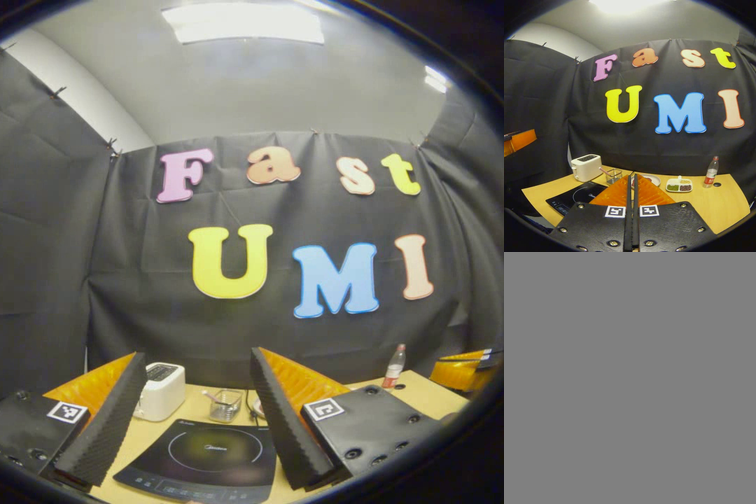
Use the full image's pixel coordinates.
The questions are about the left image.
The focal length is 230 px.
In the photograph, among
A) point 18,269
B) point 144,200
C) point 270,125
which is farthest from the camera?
point 270,125

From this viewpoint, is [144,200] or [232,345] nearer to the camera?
[232,345]

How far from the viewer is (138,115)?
2256mm

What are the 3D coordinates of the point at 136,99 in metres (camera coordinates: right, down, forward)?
(-1.288, -2.285, 1.947)

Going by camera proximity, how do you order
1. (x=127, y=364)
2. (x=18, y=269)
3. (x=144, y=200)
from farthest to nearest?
(x=144, y=200) → (x=18, y=269) → (x=127, y=364)

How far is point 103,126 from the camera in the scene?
5.448ft

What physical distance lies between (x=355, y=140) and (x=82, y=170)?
1600 mm

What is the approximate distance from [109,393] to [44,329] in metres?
0.897

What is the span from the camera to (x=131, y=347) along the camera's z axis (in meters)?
0.823

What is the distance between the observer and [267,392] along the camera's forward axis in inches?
3.96

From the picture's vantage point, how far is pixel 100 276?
2.912 ft

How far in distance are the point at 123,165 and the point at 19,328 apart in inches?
48.86

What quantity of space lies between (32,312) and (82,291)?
1.015 feet

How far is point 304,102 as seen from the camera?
206.7 centimetres

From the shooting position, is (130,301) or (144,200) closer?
(130,301)

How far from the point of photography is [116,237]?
0.971m

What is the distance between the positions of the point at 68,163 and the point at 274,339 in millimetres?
1370

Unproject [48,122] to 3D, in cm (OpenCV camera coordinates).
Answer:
(-94.1, -77.8, 57.3)

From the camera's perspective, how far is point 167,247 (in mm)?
959

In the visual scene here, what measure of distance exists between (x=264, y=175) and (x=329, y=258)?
1.798ft

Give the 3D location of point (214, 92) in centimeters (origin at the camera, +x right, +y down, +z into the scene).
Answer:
(-27.0, -216.6, 200.9)

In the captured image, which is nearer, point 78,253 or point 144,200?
point 78,253

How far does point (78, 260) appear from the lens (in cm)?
82.0
